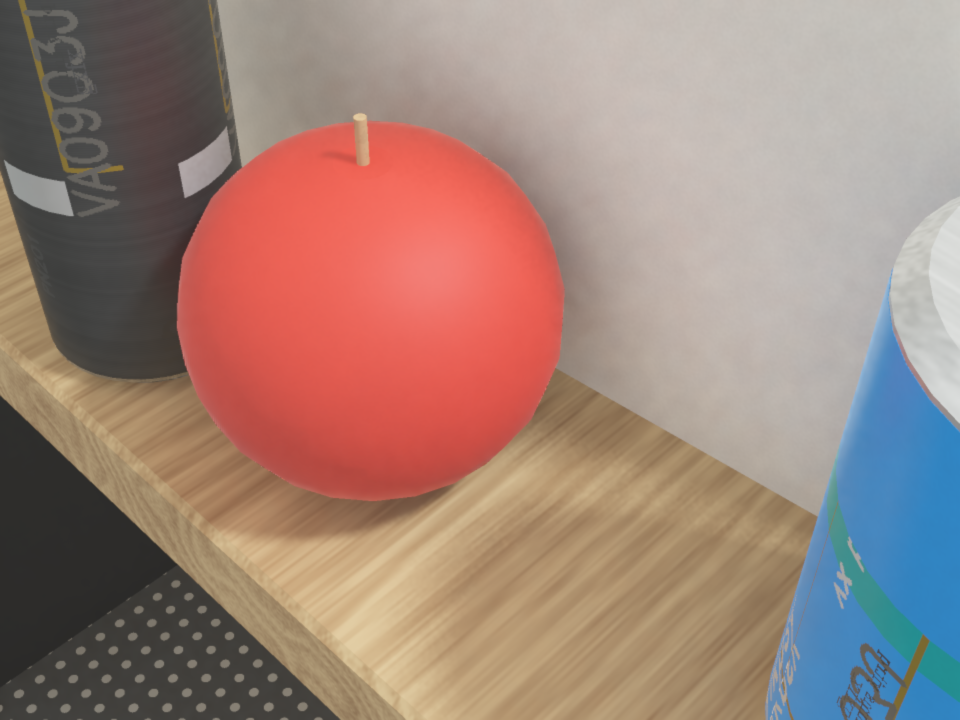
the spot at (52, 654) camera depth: 95.4 centimetres
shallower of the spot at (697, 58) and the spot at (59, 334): The spot at (697, 58)
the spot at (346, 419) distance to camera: 23.2 centimetres
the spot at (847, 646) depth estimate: 18.6 centimetres
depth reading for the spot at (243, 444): 25.0 centimetres
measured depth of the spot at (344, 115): 31.1 centimetres
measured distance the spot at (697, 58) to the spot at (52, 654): 86.1 centimetres
